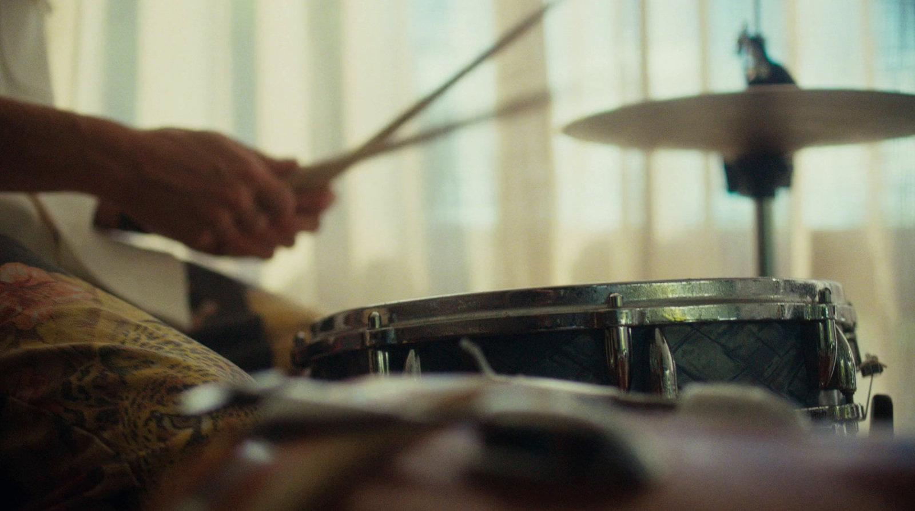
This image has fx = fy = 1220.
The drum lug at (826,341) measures 0.018 meters across.
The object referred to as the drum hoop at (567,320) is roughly 0.315 meters long.
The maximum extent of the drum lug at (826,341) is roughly 0.059 meters.
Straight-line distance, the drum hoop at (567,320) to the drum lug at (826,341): 0.166 meters.
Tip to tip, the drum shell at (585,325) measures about 0.318 meters.
